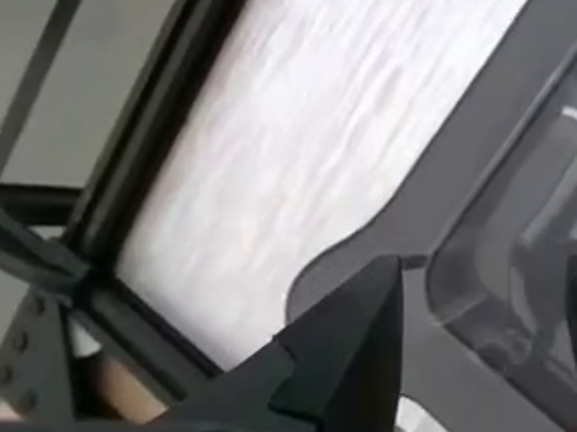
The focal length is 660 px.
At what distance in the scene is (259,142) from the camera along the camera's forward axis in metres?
0.305

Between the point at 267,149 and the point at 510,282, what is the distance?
0.408 feet

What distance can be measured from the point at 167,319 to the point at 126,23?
1.341 meters

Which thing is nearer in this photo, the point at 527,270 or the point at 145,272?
the point at 527,270

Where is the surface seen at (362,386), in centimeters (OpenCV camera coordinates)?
(0.8, 1.9, 7.3)

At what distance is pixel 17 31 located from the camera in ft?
5.733

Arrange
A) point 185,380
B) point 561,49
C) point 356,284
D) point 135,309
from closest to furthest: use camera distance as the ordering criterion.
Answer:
point 356,284 → point 561,49 → point 185,380 → point 135,309

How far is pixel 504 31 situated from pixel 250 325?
6.63 inches

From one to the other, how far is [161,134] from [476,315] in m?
0.170

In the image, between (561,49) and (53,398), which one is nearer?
(561,49)

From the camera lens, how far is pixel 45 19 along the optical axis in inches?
66.70

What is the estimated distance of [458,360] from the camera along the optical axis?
0.827 feet

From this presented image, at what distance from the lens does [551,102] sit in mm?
232

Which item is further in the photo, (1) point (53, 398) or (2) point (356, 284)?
(1) point (53, 398)

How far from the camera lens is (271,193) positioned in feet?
0.989

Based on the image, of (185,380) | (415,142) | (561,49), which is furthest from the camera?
(185,380)

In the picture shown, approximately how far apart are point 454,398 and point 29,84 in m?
1.661

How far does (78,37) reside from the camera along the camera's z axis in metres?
1.633

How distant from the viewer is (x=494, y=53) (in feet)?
0.801

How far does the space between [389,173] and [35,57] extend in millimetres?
1614

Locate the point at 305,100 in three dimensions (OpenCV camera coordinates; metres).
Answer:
(0.008, -0.051, 0.292)

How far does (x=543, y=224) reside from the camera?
0.767 ft

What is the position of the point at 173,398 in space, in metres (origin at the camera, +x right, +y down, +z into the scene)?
(-0.047, 0.079, 0.306)
